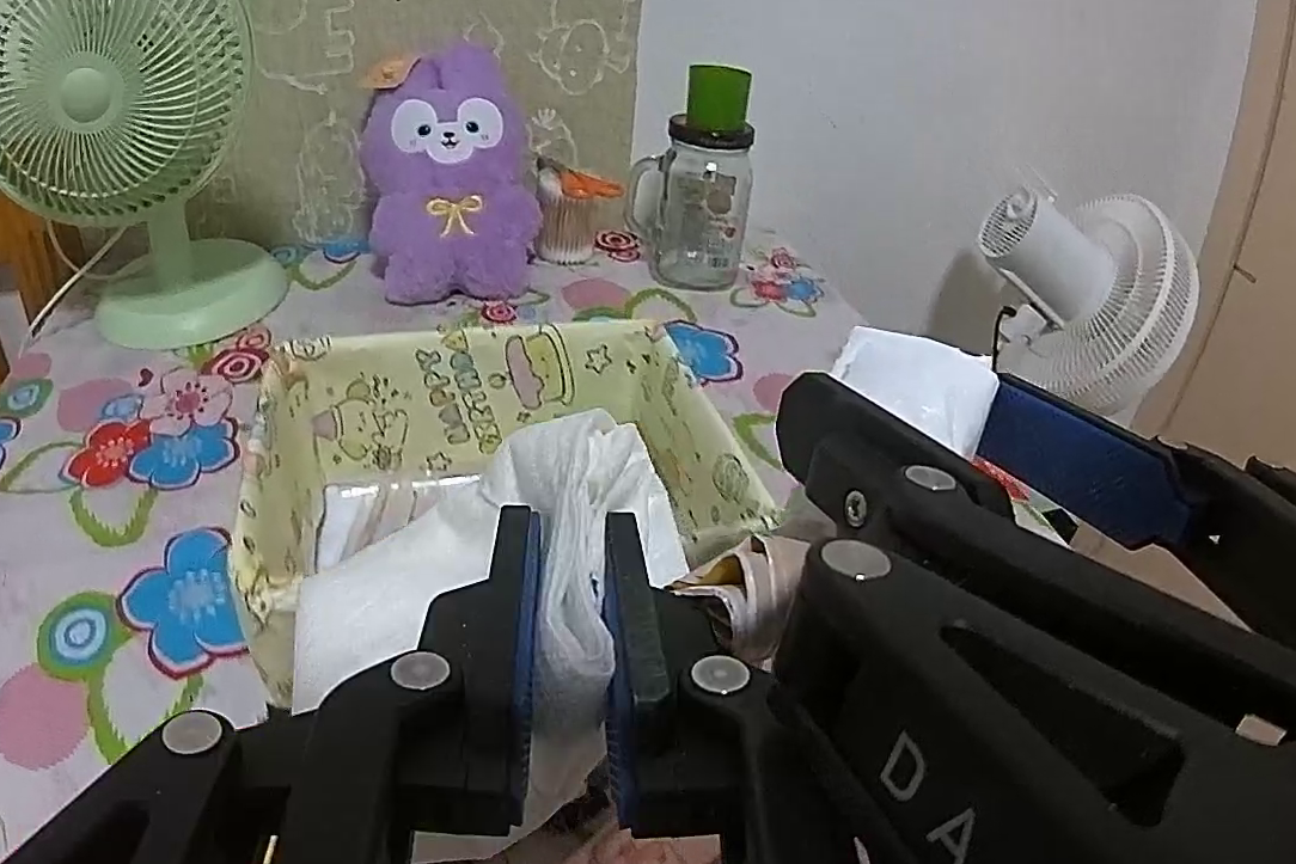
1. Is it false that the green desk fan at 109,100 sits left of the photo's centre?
no
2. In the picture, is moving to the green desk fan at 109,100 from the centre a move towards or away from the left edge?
towards
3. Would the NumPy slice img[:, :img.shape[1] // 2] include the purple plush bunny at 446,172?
yes
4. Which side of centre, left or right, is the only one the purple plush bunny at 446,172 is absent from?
right
